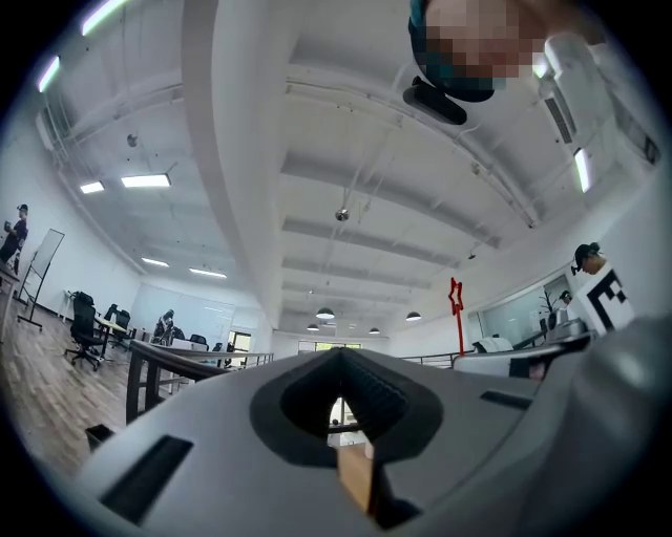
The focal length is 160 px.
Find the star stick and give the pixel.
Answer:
[458,314]

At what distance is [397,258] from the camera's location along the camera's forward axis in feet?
14.271

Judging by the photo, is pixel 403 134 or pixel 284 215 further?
pixel 284 215

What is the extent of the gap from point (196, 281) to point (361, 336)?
21.578ft

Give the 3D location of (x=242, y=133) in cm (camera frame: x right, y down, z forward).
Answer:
(-73.2, -104.1, 88.7)

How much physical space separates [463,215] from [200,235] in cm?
661.6

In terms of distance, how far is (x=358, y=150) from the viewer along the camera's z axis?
2007mm

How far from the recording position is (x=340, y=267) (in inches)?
195.62

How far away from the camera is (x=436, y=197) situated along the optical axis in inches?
102.25

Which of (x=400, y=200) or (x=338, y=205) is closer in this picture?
(x=400, y=200)

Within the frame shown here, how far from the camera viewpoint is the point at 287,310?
19.702ft

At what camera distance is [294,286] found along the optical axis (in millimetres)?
5540

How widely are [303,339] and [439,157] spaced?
6.456 m

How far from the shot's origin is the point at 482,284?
3.964 metres

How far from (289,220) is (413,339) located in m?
5.807

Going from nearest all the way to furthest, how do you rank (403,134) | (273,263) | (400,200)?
(403,134) < (400,200) < (273,263)

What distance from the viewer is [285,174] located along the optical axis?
219.2 centimetres

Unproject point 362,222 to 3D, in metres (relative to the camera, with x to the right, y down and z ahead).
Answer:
(0.555, -0.999, 3.352)
